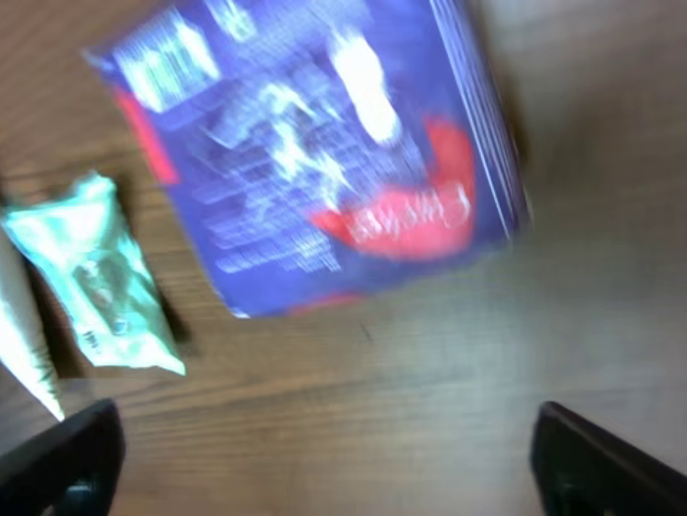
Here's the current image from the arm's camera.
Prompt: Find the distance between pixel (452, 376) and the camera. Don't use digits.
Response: twenty-four centimetres

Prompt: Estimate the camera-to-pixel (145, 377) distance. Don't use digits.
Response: thirty-three centimetres

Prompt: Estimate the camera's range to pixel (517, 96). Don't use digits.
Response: eighteen centimetres

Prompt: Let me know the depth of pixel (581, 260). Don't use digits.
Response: twenty centimetres

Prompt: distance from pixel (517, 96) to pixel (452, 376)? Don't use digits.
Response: fourteen centimetres

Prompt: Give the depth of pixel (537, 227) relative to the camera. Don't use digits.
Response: twenty centimetres

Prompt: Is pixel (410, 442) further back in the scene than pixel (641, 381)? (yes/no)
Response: yes

